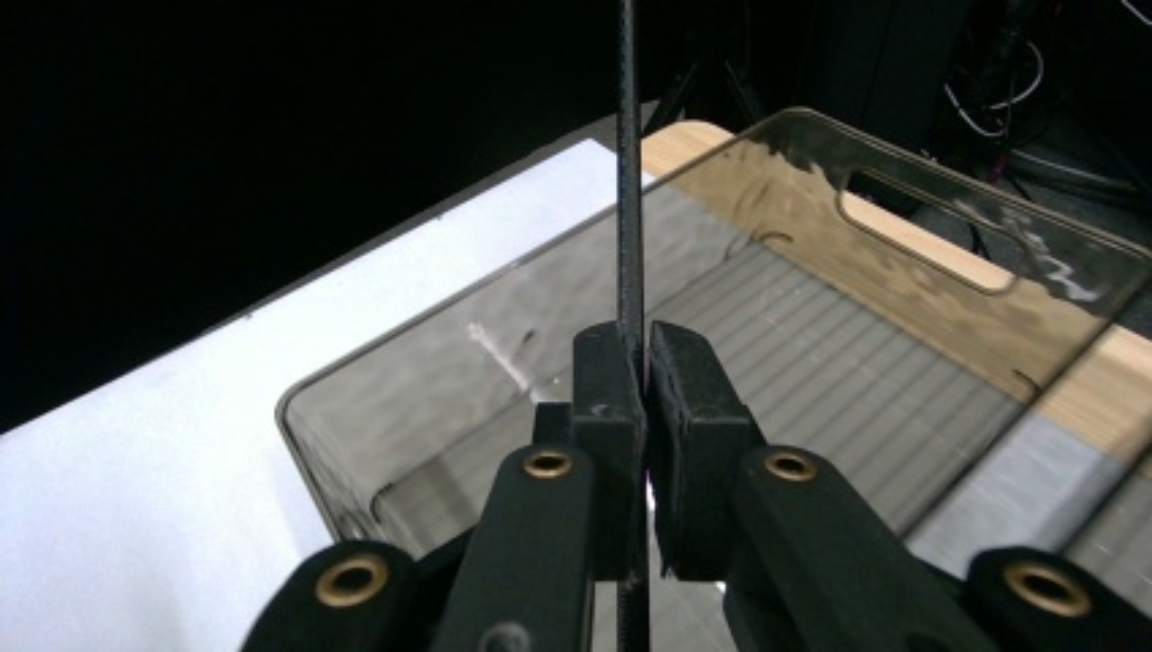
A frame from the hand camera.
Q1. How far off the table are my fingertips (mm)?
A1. 137

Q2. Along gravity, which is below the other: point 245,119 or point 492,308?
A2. point 245,119

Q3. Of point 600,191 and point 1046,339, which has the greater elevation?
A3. point 1046,339

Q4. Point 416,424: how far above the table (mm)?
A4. 24

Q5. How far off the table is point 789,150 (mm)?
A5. 52

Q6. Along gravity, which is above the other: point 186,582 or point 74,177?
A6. point 74,177

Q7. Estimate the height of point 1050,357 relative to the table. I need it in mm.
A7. 19

